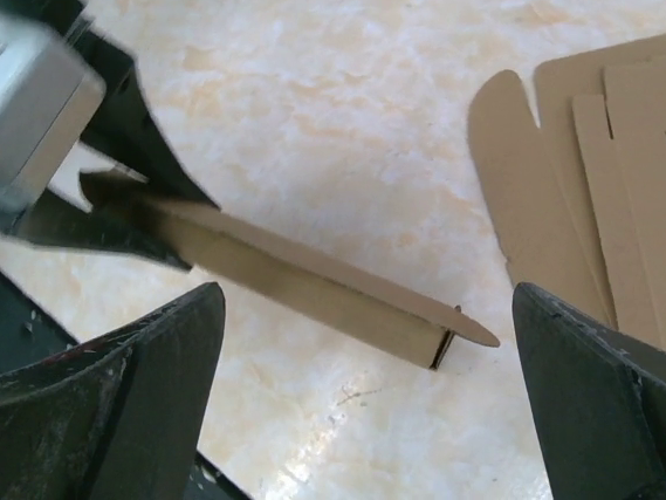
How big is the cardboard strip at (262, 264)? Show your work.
Physical span ≈ 19.9 cm
Edges: (84, 190), (450, 342)
Span in pixels = √((450 − 84)² + (342 − 190)²) = 396 px
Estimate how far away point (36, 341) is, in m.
0.38
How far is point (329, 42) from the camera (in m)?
0.46
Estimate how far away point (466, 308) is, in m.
0.37
